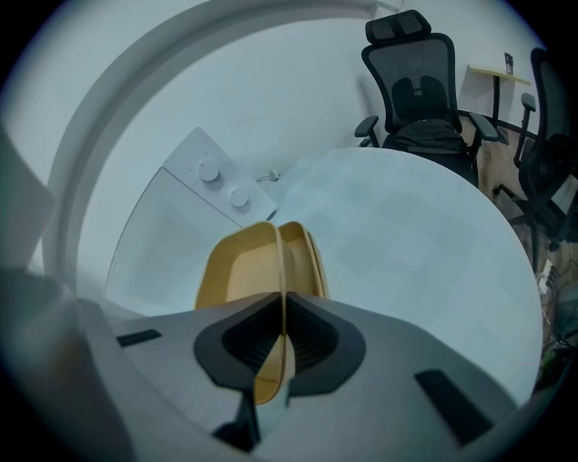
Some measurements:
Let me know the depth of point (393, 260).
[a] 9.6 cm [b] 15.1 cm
[b] 15.1 cm
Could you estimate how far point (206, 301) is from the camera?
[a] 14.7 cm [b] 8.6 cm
[a] 14.7 cm
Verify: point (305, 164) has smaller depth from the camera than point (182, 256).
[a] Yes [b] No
[b] No
